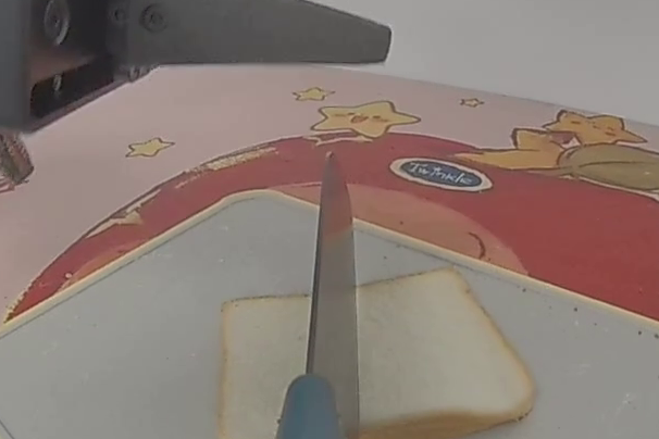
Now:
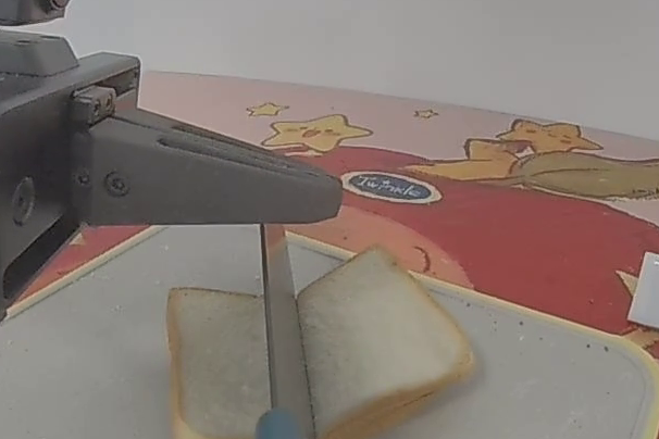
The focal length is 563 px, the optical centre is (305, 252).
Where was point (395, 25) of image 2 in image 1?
[442, 13]
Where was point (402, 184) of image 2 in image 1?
[453, 171]
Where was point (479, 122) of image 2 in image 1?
[525, 111]
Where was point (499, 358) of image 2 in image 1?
[554, 350]
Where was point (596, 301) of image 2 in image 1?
[645, 290]
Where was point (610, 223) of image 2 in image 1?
[656, 215]
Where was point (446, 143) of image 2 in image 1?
[494, 132]
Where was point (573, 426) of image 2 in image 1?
[627, 408]
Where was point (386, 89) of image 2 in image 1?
[431, 76]
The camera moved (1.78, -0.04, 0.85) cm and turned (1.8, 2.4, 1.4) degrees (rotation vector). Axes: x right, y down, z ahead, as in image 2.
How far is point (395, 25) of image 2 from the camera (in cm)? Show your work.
In image 1: (442, 13)
Lens distortion: too large to triangulate
Depth ≈ 46.4 cm
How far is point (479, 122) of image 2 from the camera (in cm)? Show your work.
In image 1: (525, 111)
Lens distortion: too large to triangulate
Depth ≈ 42.1 cm
